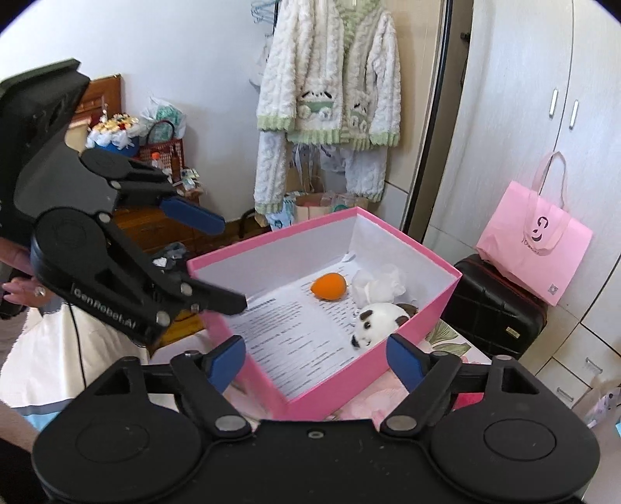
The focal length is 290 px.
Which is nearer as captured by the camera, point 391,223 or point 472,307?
point 472,307

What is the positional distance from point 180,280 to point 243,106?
4.877 feet

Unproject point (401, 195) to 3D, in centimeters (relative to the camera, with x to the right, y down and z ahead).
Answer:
(38.5, -35.3, 122.1)

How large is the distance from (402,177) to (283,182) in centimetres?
52.3

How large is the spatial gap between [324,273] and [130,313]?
1.296 ft

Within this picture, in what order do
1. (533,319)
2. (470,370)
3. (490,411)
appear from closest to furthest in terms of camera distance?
(490,411) → (470,370) → (533,319)

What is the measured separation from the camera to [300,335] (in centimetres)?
38.4

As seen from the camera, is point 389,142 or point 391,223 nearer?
point 389,142

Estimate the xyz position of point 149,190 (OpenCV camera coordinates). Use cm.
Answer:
(-11.7, -6.0, 17.5)

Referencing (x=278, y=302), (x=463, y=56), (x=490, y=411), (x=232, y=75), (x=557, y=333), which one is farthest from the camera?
(x=232, y=75)

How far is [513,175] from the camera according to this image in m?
0.721

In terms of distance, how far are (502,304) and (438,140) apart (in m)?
0.754

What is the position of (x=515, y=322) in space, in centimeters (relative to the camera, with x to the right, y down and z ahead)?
(57.1, 13.7, 67.3)

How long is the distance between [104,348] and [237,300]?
68.6 centimetres

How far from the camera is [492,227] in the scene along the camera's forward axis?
0.740 metres

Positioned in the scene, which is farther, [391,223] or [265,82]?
[391,223]

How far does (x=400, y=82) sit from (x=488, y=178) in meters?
0.552

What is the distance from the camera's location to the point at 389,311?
1.104 feet

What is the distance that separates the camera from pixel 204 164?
4.520 ft

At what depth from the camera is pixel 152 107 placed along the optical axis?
997 mm

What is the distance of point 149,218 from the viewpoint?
3.348ft

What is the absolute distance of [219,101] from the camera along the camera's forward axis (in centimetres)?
121.0

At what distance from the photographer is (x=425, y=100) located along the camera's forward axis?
0.934m
